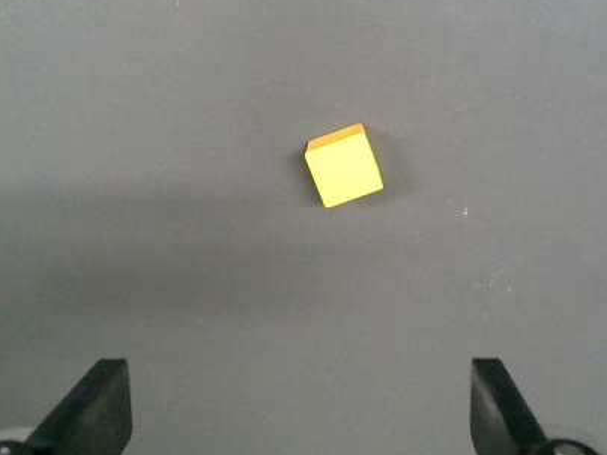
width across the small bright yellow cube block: 5.4 cm
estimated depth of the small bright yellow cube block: 46.9 cm
